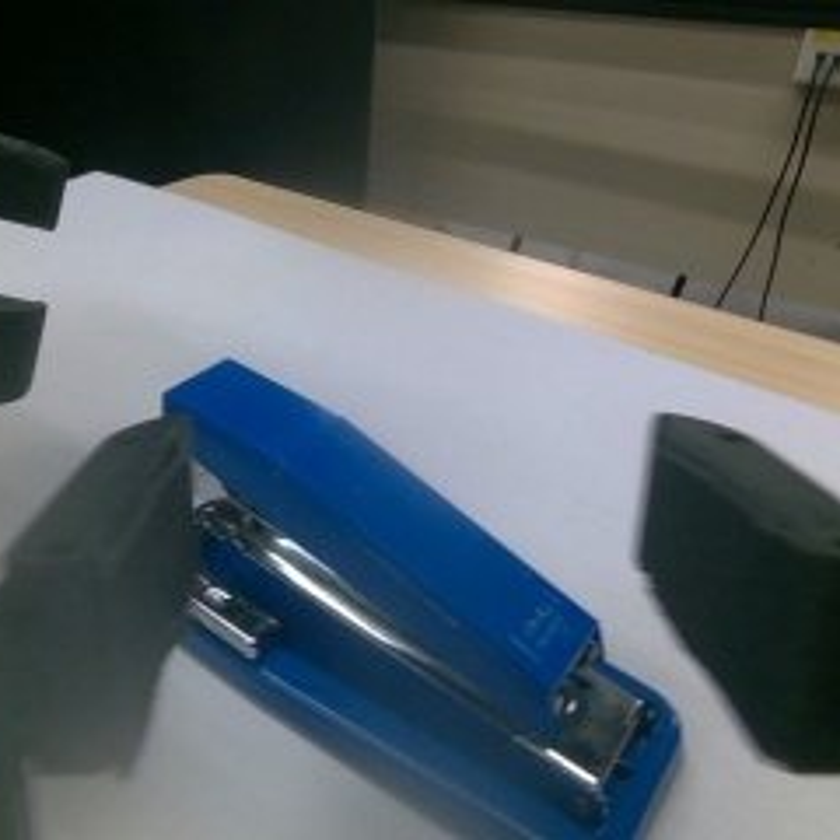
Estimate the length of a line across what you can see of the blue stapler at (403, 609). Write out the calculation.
True span ≈ 6.1 cm
Endpoints: (306, 734), (473, 522)
Apparent span = √((473 - 306)² + (734 - 522)²) = 270 px
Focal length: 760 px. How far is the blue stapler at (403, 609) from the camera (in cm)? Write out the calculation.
Depth = focal length · true span / apparent span = 760 · 6.1 / 270 = 17.2 cm
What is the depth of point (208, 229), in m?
0.43
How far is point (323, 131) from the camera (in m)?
1.18
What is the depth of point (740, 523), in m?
0.07
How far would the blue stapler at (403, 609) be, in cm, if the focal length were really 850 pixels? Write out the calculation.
Depth = focal length · true span / apparent span = 850 · 6.1 / 270 = 19.2 cm
